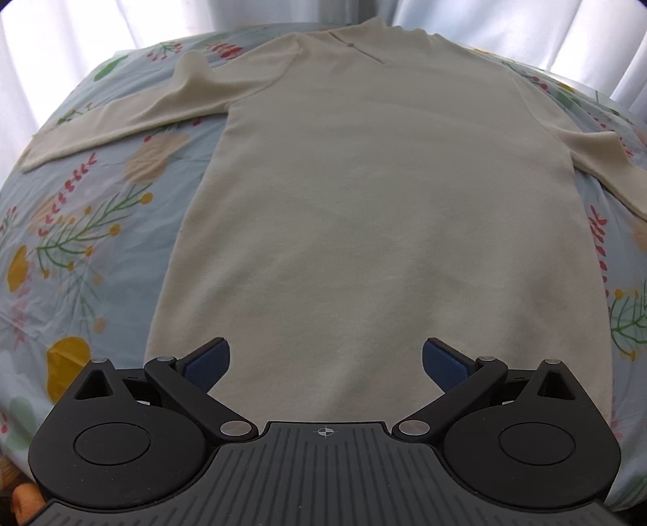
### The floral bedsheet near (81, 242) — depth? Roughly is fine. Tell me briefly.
The camera is 23 cm from the floral bedsheet near (81, 242).

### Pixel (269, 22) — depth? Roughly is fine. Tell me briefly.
The camera is 41 cm from pixel (269, 22).

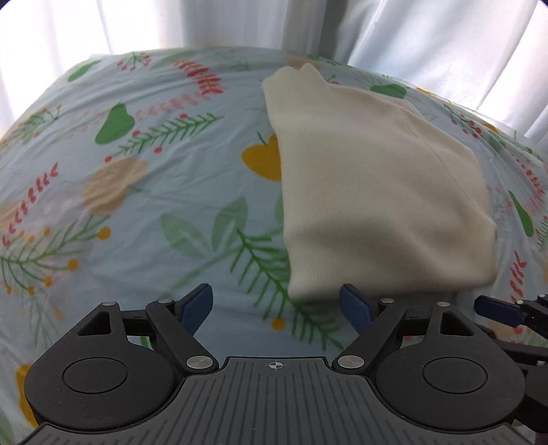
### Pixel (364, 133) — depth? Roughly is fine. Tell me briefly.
The camera is 22 cm from pixel (364, 133).

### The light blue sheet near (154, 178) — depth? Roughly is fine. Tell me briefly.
The camera is 23 cm from the light blue sheet near (154, 178).

